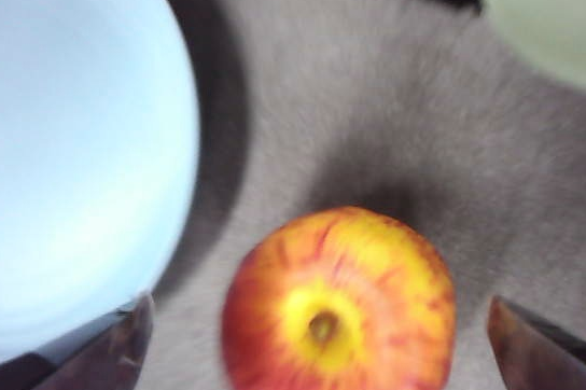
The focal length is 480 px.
**The green plate located at (573,17) doesn't move. Which way, right or left, does the blue plate located at (61,152) need to travel in the image to reach it?**
right

**Is the apple located at (338,328) sitting left or right of the green plate located at (573,17) in the photo?**
left

**compared to the apple located at (338,328), is the blue plate located at (61,152) closer to or farther from the camera?**
farther

**Should the gripper move up or down in the image if it needs to get away from the blue plate located at (61,152)?**
down

**Will moving the gripper forward by 1 cm overshoot the green plate located at (573,17) at the fingertips?**
no

**Taking the green plate located at (573,17) as the starting point, is the blue plate located at (61,152) up or down in the frame?**
down

**Ignoring horizontal offset, is the green plate located at (573,17) down or up from the apple located at (338,328) in the frame?**
up

